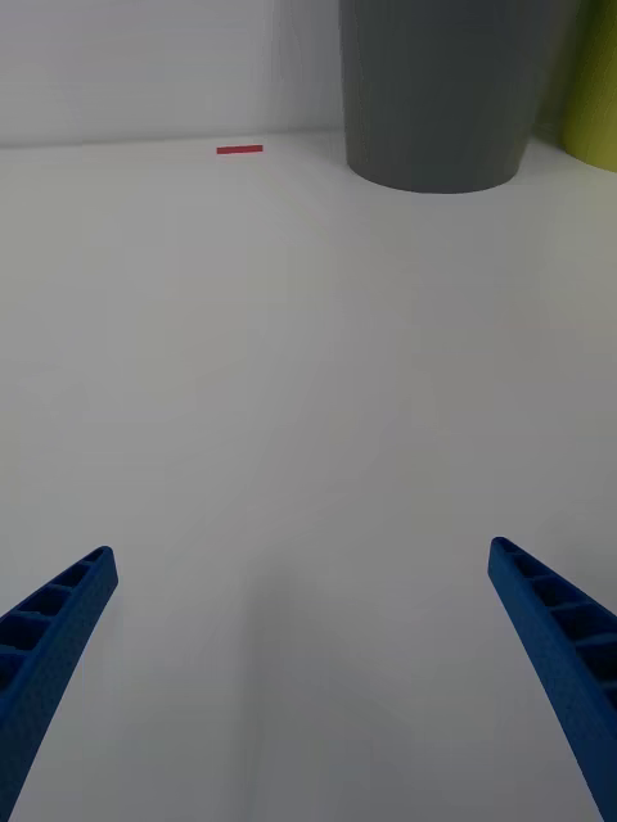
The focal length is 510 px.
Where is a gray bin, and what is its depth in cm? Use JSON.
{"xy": [444, 90], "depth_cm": 35.9}
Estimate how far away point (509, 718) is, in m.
0.150
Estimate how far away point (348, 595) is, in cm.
17.8
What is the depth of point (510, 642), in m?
0.166
